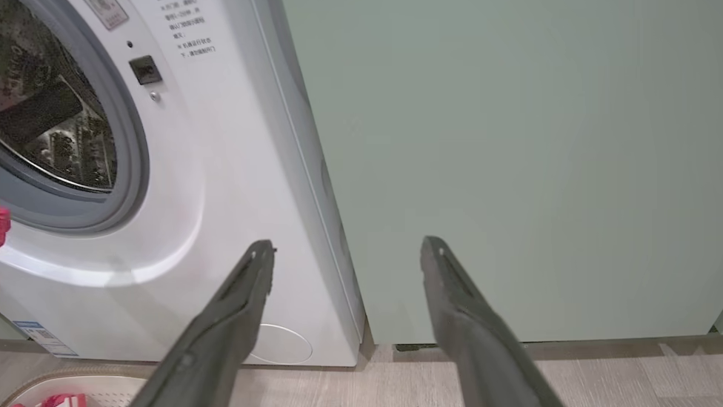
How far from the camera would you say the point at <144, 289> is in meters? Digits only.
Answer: 0.469
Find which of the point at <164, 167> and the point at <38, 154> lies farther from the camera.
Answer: point at <38, 154>
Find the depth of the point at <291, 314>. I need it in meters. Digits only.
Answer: 0.470
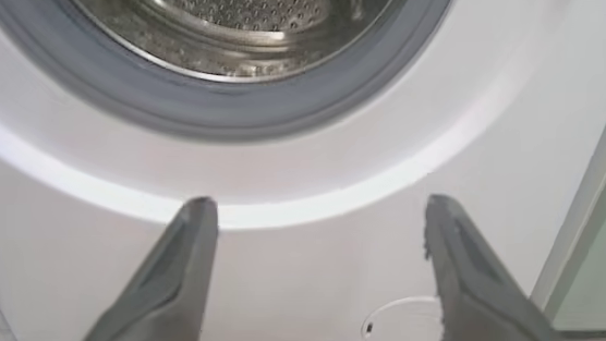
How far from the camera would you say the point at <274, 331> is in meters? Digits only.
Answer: 0.571
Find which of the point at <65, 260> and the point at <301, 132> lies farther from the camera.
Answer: point at <65, 260>
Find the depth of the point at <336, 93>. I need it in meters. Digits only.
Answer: 0.408
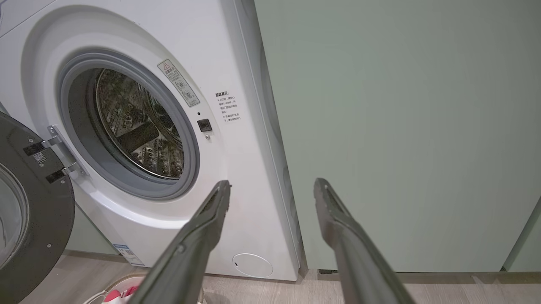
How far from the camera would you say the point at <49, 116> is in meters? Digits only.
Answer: 0.451
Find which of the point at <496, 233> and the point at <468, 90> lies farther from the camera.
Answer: point at <496, 233>
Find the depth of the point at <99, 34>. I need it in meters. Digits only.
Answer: 0.330
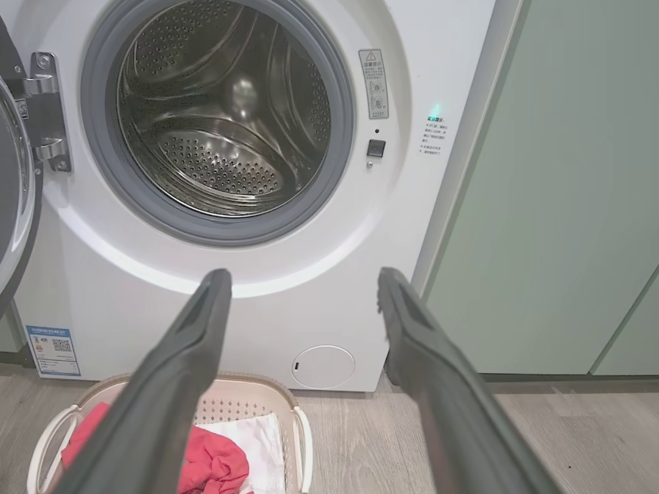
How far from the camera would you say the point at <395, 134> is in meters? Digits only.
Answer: 0.500
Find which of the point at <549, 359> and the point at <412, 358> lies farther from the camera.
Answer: point at <549, 359>
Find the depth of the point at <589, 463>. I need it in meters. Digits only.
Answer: 0.708
